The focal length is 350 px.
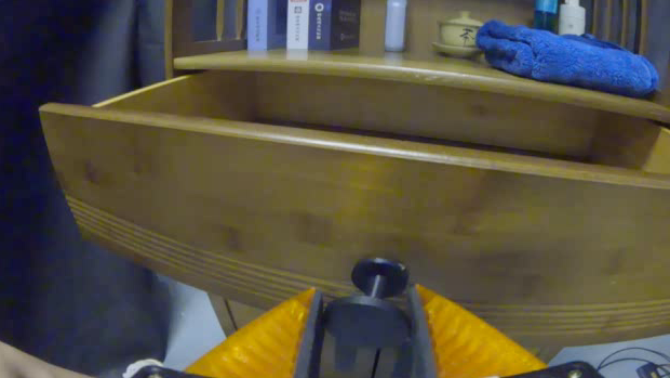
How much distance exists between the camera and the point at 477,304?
0.175 meters

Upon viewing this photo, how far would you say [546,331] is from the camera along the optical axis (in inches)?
6.94

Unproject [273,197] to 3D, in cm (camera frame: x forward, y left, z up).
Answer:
(17.8, 3.2, -0.5)

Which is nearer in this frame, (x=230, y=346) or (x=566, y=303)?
(x=230, y=346)

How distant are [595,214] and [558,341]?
0.114m

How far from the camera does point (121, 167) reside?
0.657 ft

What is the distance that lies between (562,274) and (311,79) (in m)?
0.395

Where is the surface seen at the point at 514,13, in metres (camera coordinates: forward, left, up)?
(0.497, -0.316, 0.354)

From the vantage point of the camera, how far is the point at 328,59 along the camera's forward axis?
33.8 centimetres

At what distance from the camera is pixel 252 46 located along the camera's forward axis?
18.53 inches

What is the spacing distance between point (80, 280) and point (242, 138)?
0.696 m

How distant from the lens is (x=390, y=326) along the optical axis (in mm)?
131

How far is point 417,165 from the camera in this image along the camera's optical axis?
5.75 inches

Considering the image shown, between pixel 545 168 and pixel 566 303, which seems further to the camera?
pixel 566 303

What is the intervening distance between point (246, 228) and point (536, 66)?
0.286 m

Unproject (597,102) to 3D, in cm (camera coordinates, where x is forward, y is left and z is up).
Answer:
(24.6, -23.5, 8.5)

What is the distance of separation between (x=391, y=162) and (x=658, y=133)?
29.8 cm

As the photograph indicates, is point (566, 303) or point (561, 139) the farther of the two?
point (561, 139)

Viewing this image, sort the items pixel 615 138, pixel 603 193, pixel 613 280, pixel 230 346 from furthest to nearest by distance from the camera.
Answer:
pixel 615 138
pixel 613 280
pixel 603 193
pixel 230 346

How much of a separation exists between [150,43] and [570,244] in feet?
2.458

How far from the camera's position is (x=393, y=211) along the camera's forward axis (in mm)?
161

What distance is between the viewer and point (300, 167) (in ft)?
0.537

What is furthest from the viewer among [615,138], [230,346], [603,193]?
[615,138]
